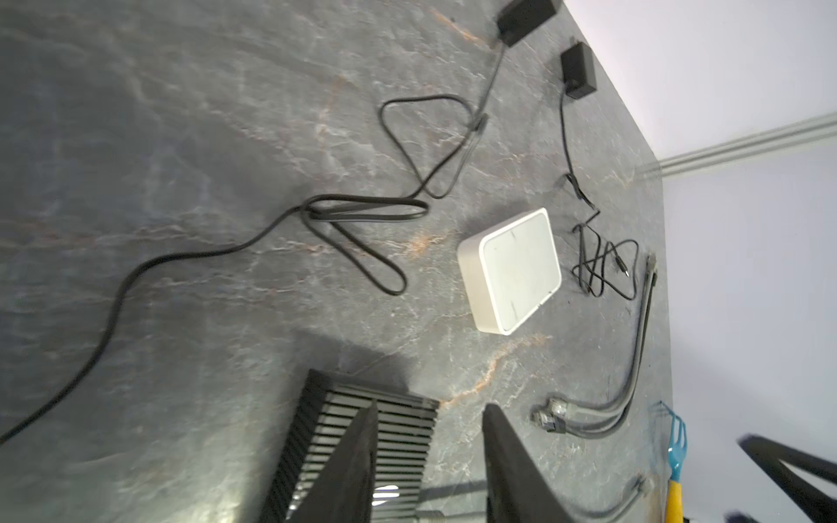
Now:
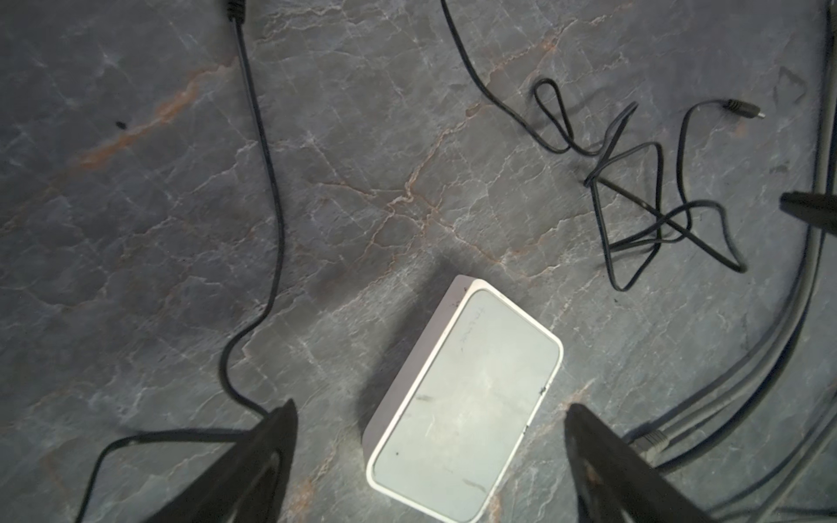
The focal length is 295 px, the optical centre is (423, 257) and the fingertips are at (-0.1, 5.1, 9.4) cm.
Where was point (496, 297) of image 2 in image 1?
[547, 224]
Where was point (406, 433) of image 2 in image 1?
[502, 243]
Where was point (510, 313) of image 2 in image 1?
[548, 237]
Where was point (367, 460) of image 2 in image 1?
[483, 239]
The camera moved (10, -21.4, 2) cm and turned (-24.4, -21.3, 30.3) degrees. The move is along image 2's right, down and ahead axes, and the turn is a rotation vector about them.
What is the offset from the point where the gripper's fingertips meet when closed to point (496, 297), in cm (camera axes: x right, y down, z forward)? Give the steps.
Same point in image 1: (547, 224)
Lens distortion: small
Without the rotation = (547, 224) rotated by (24.4, 21.3, -30.3) degrees = (659, -87)
Disparity in y = -87 - 297 = -384 px
Pixels from centre = -87 - 257 = -344 px
Depth = (focal length · move down - pixels from centre · move ahead) / disparity = (295 · (-21.4) - (-344) · 2) / (-384) = (-6313 - (-688)) / (-384) = -5625 / (-384) = 14.6 cm
Right of the camera ≈ 3.6 cm
Down from the camera ≈ 1.8 cm
Offset = (right, down, depth) - fingertips = (3.6, 1.8, 14.6) - (-0.1, 5.1, 9.4) = (3.7, -3.3, 5.2) cm
Between the fingers? no
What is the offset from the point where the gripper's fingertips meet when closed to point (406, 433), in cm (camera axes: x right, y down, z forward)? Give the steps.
Same point in image 1: (502, 243)
Lens distortion: small
Without the rotation = (502, 243) rotated by (24.4, 21.3, -30.3) degrees = (595, 0)
Disparity in y = 0 - 433 = -433 px
Pixels from centre = 0 - 257 = -257 px
Depth = (focal length · move down - pixels from centre · move ahead) / disparity = (295 · (-21.4) - (-257) · 2) / (-433) = (-6313 - (-514)) / (-433) = -5799 / (-433) = 13.4 cm
Right of the camera ≈ -0.8 cm
Down from the camera ≈ 7.5 cm
Offset = (right, down, depth) - fingertips = (-0.8, 7.5, 13.4) - (-0.1, 5.1, 9.4) = (-0.7, 2.4, 4.0) cm
Between the fingers? no
